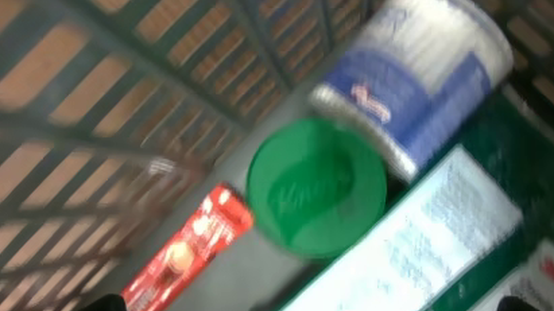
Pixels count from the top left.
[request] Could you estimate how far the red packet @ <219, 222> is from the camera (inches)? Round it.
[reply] 11 inches.
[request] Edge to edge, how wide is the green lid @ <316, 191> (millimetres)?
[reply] 64 millimetres.
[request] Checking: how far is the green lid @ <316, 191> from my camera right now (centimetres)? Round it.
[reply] 21 centimetres.
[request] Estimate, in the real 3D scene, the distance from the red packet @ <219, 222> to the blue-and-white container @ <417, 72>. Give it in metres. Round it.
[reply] 0.16 metres.
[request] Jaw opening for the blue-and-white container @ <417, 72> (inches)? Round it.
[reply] 3 inches.
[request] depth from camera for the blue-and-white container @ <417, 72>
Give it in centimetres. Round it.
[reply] 21 centimetres.
